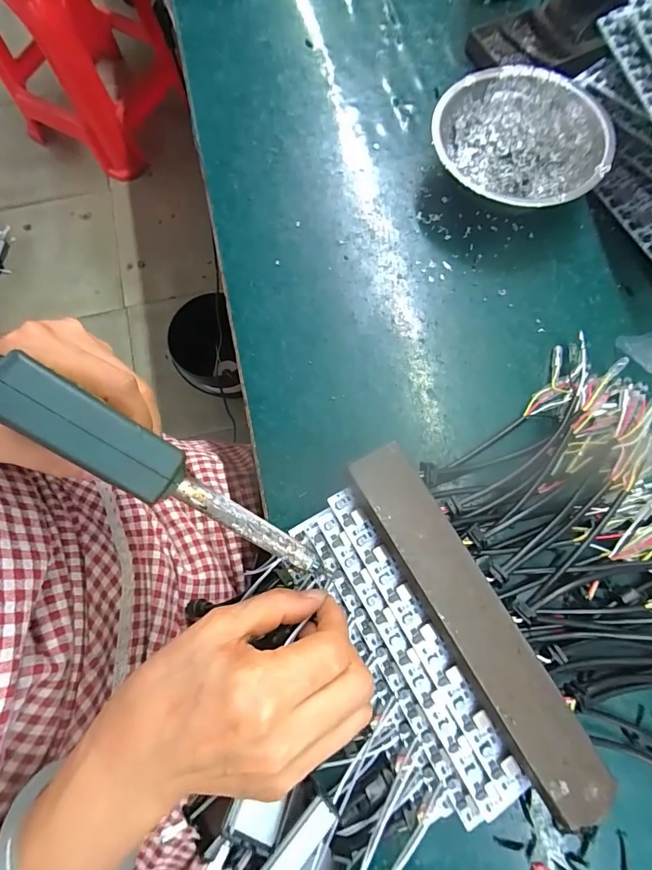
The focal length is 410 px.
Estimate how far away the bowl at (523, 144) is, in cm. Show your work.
Edge pixels: (430, 133), (615, 133)
True size ≈ 14.2 cm
Apparent size = 615 − 430 = 185 px
Distance = focal length × true size ÷ apparent size = 410 × 14.2 ÷ 185 = 31.5 cm
